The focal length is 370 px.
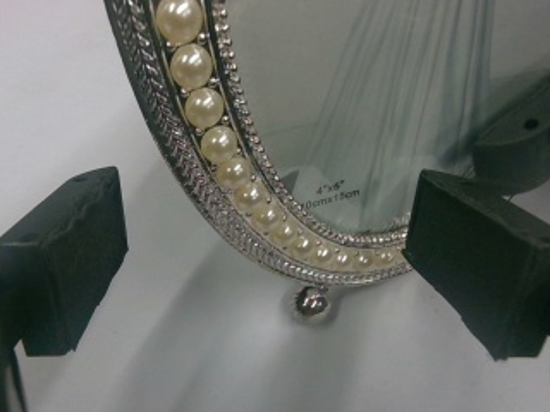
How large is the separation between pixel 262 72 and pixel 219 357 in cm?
8.2

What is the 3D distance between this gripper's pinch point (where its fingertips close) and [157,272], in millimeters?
47

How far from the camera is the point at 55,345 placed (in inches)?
2.69

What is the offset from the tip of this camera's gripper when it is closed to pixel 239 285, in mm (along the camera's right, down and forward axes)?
(-7, 31, 17)

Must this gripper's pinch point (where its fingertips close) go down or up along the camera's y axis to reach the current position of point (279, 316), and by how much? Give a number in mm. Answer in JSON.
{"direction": "down", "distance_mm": 40}

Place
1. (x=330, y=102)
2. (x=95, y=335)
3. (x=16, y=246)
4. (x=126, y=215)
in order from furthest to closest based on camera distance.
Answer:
(x=126, y=215)
(x=95, y=335)
(x=330, y=102)
(x=16, y=246)

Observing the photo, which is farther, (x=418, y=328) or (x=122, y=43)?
(x=418, y=328)

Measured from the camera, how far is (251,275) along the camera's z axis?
12.7 centimetres

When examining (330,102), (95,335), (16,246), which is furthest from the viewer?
(95,335)

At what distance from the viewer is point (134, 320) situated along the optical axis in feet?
0.372

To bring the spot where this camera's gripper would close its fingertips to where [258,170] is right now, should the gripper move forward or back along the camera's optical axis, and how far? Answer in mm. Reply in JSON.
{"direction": "back", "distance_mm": 29}

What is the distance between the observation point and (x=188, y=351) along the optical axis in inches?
4.34

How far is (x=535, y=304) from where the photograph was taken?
0.065 m

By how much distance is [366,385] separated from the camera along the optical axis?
0.112 m

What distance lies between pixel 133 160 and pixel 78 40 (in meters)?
0.096

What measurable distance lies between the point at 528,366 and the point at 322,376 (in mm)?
63

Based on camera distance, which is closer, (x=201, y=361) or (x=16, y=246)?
(x=16, y=246)

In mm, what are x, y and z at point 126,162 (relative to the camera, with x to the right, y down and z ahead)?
(-61, -18, 148)

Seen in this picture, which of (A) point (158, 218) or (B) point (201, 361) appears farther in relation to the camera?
(A) point (158, 218)

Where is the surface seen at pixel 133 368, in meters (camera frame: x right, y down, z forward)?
(-0.042, 0.048, 0.106)

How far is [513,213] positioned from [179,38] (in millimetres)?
67

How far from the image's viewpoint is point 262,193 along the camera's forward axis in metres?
0.081

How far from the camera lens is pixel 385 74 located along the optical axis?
0.090 metres

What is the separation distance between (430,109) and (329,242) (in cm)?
4.4

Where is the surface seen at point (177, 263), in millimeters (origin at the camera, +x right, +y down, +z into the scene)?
(-34, 20, 126)

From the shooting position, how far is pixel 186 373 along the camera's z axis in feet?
0.350

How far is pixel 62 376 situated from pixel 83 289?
0.047 meters
